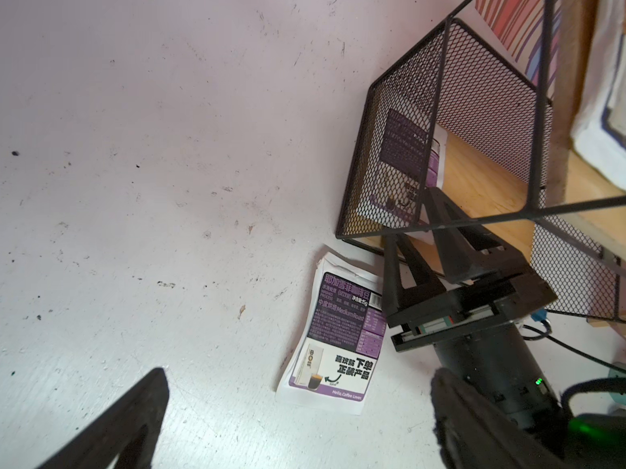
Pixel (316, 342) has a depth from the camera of 0.23 meters.
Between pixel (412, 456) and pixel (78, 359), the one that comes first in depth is pixel (78, 359).
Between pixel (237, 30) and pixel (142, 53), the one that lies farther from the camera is pixel (237, 30).
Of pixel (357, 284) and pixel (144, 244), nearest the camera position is pixel (144, 244).
